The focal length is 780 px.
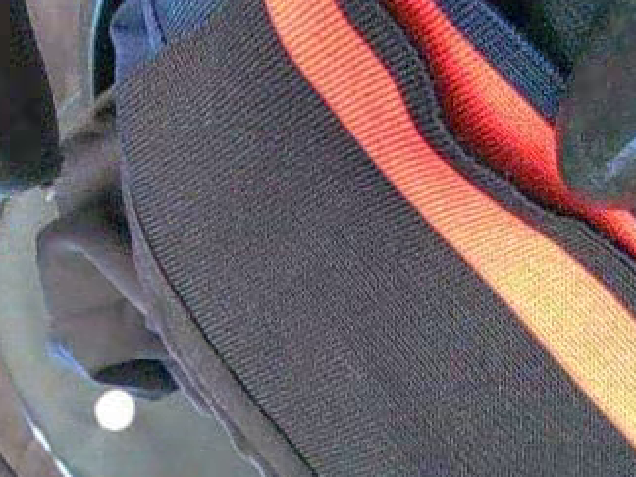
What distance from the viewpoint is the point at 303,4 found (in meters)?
0.10

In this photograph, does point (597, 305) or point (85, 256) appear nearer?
point (597, 305)

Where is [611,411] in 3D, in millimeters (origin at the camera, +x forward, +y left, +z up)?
(109, -40, -24)

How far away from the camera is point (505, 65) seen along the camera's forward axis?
96 mm

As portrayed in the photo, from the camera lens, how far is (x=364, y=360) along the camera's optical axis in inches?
4.93

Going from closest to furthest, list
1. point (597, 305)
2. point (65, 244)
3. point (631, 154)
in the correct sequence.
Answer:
point (631, 154), point (597, 305), point (65, 244)

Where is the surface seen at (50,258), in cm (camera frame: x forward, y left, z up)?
(22.8, 7.9, -0.5)

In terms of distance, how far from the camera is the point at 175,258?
131 mm

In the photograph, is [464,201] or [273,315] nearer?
[464,201]

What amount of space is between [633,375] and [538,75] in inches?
1.68

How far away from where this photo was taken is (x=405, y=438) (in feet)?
0.42

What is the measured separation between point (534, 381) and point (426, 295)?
2.0 centimetres

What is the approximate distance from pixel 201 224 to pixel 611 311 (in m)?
0.06

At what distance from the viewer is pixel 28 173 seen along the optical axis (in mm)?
99

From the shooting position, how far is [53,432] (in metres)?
0.42

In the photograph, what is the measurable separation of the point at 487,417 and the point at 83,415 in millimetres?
337

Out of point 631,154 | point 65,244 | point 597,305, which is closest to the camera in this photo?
point 631,154

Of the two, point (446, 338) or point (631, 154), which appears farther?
point (446, 338)

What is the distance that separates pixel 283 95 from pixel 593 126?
4.4 centimetres

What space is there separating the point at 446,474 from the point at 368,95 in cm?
6.4

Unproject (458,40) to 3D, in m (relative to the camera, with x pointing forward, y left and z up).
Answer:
(0.097, -0.017, 0.025)

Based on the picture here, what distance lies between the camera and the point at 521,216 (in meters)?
0.10

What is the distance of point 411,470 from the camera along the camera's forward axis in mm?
131
